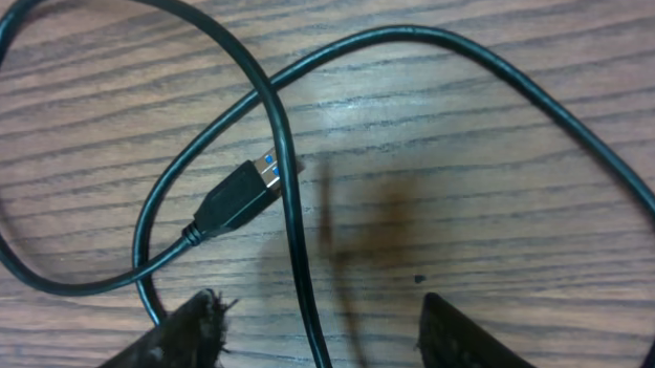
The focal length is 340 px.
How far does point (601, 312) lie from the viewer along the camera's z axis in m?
0.119

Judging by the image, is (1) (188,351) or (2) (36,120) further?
(2) (36,120)

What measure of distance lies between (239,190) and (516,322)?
0.363 feet

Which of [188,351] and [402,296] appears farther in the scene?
[402,296]

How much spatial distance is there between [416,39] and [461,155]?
0.147 feet

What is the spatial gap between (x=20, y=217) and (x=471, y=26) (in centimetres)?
19.0

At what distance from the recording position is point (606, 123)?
0.384 ft

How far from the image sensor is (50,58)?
134 mm

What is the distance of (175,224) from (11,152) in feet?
0.248

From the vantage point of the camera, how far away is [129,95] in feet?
0.431

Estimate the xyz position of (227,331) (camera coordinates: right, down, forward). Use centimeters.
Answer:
(-3.9, 5.7, 13.1)

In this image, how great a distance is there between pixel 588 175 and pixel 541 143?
2.0 cm

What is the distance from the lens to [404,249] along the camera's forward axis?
0.407 feet

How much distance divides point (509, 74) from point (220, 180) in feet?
0.363

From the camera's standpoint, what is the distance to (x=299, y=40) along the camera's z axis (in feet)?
0.411

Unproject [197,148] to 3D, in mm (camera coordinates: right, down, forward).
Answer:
(-49, -14, 129)

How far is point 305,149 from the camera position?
12.6cm

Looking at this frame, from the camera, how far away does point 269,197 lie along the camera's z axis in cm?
12.4

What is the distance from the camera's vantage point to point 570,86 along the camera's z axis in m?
0.118

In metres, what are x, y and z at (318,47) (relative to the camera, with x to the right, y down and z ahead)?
(-0.004, -0.050, 0.125)
